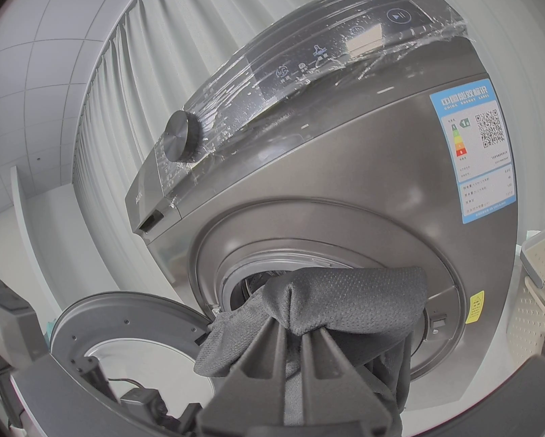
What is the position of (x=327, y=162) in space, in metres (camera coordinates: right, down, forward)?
(0.045, -0.046, 0.136)

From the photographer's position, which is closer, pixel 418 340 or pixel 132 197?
pixel 418 340

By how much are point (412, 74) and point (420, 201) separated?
10.1 cm

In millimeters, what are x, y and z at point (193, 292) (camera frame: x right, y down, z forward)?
(-166, 152, 336)

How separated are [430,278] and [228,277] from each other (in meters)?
0.27

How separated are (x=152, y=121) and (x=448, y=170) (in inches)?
51.22

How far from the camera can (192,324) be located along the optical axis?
0.982 feet

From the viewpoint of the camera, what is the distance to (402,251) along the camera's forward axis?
141mm

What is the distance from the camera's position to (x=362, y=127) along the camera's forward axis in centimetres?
11.5

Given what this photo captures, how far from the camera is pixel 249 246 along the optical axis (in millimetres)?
228

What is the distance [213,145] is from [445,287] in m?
0.29

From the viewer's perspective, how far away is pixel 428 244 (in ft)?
0.40

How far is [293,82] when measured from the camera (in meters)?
0.12

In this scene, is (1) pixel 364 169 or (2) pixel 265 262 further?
(2) pixel 265 262

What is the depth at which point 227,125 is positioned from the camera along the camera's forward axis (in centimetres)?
15.5

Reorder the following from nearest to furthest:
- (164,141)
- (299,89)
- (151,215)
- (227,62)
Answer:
(299,89), (227,62), (164,141), (151,215)

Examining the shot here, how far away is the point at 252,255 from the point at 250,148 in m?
0.13

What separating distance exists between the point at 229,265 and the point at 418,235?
0.24 m

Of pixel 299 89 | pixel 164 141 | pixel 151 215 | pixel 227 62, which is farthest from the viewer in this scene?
pixel 151 215

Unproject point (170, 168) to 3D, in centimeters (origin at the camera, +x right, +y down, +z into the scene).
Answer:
(-13.8, -6.6, 21.6)

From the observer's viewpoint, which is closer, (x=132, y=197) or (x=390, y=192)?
(x=390, y=192)

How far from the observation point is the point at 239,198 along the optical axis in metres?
0.19

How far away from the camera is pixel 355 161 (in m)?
0.13
